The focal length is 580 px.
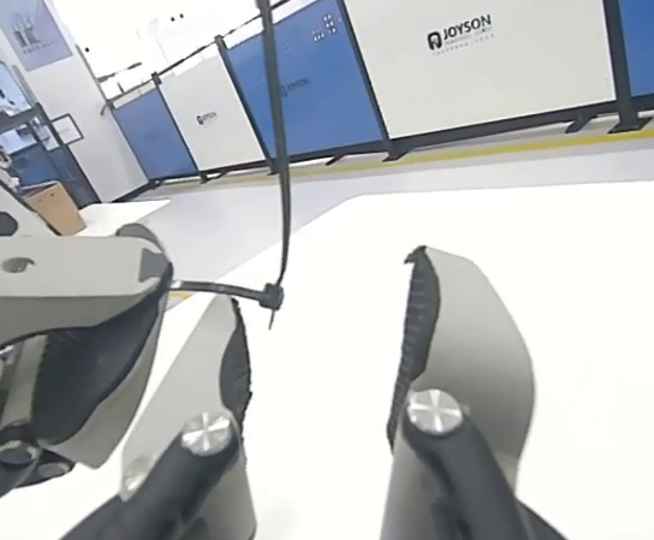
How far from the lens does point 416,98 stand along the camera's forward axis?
299.5cm

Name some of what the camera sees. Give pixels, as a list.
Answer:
- zip tie (267, 24)

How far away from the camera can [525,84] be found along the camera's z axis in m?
2.529

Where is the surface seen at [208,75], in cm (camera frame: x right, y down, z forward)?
(-81.7, -138.8, 397.4)

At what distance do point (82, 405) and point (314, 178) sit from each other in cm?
335.1

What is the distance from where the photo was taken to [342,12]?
3004 mm

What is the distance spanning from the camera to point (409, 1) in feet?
8.909

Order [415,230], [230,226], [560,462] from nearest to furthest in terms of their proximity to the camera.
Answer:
[560,462] < [415,230] < [230,226]

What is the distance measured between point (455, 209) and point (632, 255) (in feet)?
0.731

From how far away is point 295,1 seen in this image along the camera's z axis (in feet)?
10.709

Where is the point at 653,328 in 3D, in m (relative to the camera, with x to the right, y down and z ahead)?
(0.193, 0.035, 0.314)

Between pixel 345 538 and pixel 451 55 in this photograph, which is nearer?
pixel 345 538

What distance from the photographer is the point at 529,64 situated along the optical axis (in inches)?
96.94

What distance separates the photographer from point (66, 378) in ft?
0.530

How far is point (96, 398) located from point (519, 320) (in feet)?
0.971

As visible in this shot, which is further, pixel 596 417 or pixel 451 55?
pixel 451 55

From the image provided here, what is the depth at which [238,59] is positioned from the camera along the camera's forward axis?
12.094 ft

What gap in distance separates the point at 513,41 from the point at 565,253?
2.355 m
